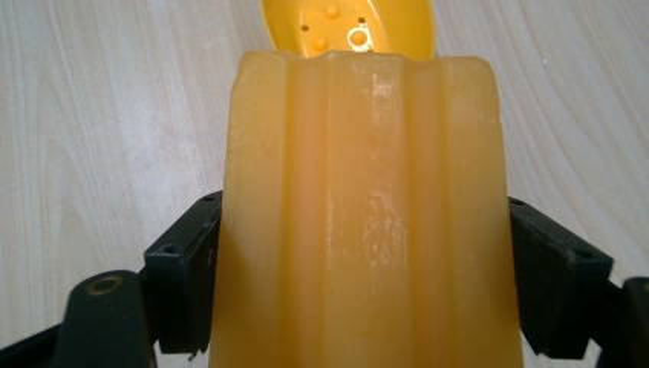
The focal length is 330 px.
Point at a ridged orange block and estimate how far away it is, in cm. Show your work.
Pixel: (366, 267)
Edges: (224, 210), (507, 210)
Apparent size = 507 - 224 = 283 px
Actual size ~ 6.6 cm
Depth = focal length * actual size / apparent size = 330 * 6.6 / 283 = 7.7 cm
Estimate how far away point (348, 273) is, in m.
0.073
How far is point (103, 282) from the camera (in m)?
0.063
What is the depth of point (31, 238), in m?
0.182
